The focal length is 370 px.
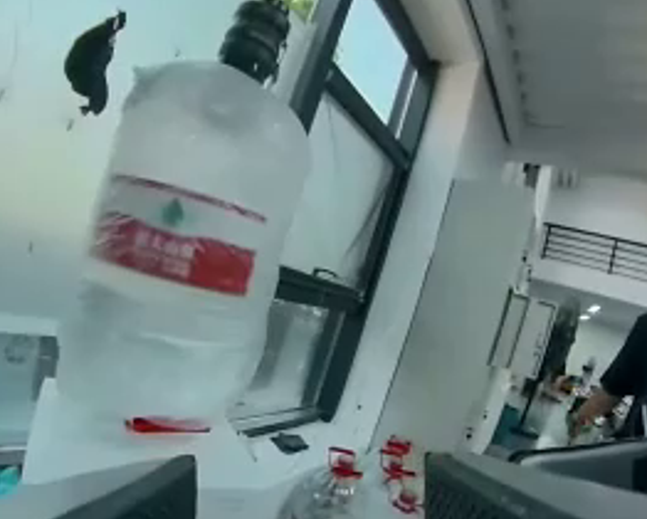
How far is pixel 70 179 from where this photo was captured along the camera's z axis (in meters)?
0.795

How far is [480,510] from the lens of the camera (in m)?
0.065

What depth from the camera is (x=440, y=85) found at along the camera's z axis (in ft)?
6.859

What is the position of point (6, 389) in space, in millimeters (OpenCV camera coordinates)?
(-806, 320, 736)

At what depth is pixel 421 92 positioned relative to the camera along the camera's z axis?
211.7cm

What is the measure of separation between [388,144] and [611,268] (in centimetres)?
653.4

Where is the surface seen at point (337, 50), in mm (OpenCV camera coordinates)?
(61, -899, 1499)

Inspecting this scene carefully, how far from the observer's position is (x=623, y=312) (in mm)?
5770

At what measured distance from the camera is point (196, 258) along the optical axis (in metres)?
0.387

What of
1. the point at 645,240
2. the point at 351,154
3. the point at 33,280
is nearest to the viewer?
the point at 33,280

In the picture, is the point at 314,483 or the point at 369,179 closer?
the point at 314,483

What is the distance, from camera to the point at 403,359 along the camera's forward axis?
1.851m

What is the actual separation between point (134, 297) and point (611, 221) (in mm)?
8029

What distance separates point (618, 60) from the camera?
1.791 m

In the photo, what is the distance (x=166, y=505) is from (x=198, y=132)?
0.385 meters

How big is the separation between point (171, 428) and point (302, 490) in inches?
42.83

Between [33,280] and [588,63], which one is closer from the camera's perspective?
[33,280]

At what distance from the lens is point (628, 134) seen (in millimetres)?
2394

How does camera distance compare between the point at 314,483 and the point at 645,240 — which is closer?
the point at 314,483

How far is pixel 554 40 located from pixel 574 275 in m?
5.854

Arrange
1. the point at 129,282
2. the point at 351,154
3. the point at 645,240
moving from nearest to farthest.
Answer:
the point at 129,282
the point at 351,154
the point at 645,240

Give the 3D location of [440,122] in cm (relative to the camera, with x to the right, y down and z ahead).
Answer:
(67.0, -78.9, 204.0)

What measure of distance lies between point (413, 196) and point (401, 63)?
779 millimetres
